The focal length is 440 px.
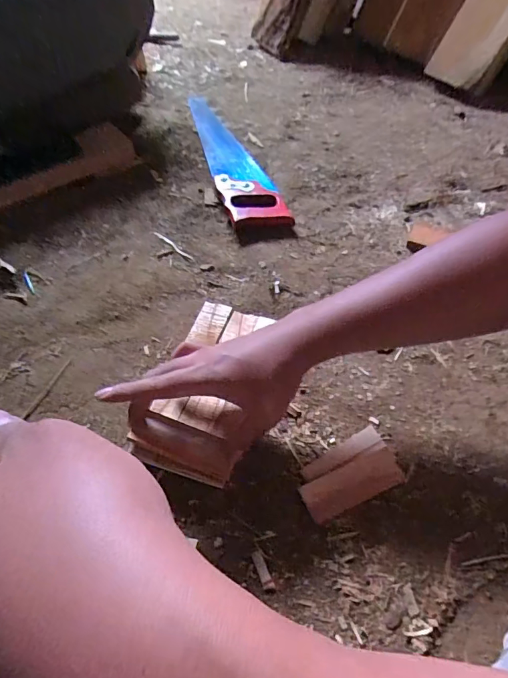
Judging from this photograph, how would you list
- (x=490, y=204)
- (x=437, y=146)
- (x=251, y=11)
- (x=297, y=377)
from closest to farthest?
(x=297, y=377)
(x=490, y=204)
(x=437, y=146)
(x=251, y=11)

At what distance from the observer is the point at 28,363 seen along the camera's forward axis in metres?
0.519

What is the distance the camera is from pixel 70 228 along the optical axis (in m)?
0.659

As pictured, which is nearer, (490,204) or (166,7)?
(490,204)

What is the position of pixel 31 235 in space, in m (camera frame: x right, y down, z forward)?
(-0.323, -0.150, 0.646)

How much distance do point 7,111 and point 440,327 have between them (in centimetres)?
80.7

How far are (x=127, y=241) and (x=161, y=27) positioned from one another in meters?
0.809

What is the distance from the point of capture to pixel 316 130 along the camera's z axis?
84.6 cm

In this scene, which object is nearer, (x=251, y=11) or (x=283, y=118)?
(x=283, y=118)

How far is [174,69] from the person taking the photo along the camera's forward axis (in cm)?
101.3

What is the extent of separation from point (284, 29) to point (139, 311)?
2.839 ft

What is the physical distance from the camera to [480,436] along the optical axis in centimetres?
47.1

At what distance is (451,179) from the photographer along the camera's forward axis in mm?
740

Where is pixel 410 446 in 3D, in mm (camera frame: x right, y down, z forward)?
(161, 111, 459)

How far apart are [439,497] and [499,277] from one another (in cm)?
21.4

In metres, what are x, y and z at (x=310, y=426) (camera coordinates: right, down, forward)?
(0.061, 0.094, 0.480)

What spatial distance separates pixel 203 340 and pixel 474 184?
541 mm

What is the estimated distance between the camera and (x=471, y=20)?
88.0cm

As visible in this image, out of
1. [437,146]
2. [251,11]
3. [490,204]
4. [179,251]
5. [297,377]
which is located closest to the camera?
[297,377]

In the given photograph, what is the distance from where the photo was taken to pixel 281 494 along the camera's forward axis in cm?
42.7

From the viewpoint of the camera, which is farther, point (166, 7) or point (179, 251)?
point (166, 7)

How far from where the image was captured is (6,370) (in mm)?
512

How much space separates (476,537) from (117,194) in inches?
25.87
